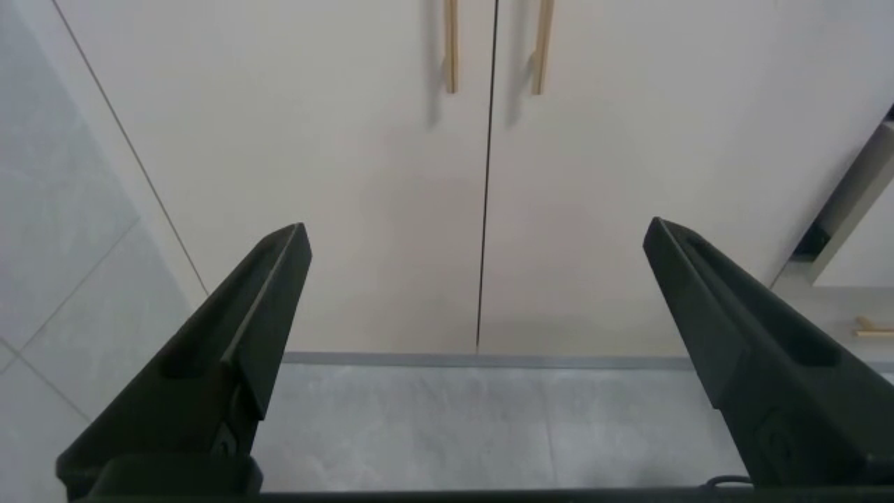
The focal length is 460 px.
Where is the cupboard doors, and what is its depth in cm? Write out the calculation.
Location: (587, 166)
Edges: (489, 178), (840, 178)
Size in the image = 840 - 489 = 351 px
Actual size ~ 41.3 cm
Distance = focal length * actual size / size in the image = 460 * 41.3 / 351 = 54.1 cm
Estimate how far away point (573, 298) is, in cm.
67.9
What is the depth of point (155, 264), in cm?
61.4
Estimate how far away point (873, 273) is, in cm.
57.6
